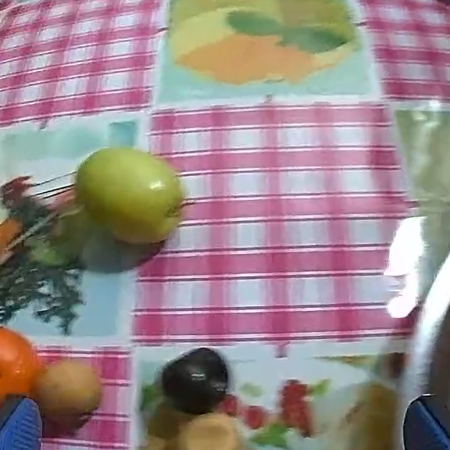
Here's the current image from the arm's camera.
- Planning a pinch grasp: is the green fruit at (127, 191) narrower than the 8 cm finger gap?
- Yes
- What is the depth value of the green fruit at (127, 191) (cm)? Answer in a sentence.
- The z-distance from the camera to the green fruit at (127, 191) is 18.1 cm.
